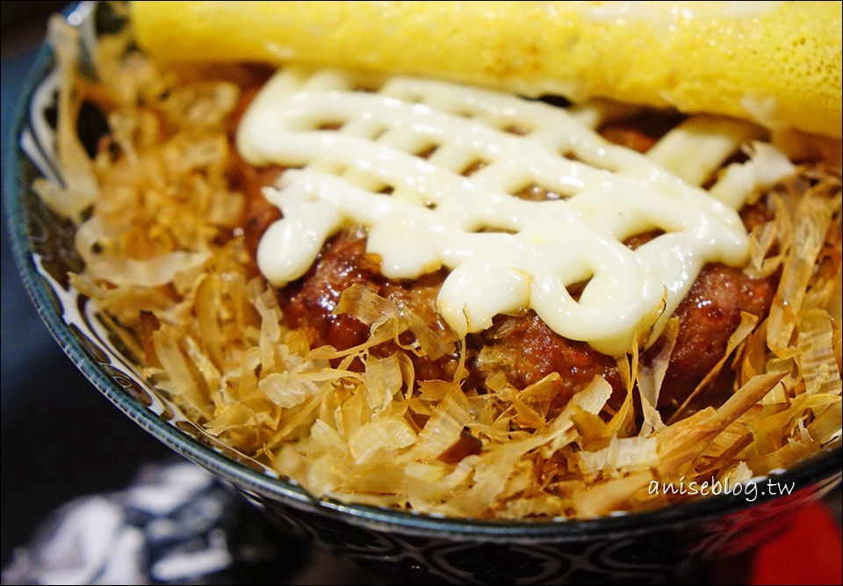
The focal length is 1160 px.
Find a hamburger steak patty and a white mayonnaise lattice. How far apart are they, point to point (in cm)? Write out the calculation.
Hamburger steak patty: pixel (525, 329), depth: about 22.2 cm
White mayonnaise lattice: pixel (484, 213), depth: about 23.5 cm
Difference across the image: about 2.4 cm
Depth difference = 23.5 - 22.2 = 1.3 cm
Straight-line distance = sqrt(difference across the image^2 + depth difference^2) = sqrt(2.4^2 + 1.3^2) = 2.7 cm
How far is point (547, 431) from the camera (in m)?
0.209
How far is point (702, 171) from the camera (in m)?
0.246
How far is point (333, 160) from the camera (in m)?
0.253
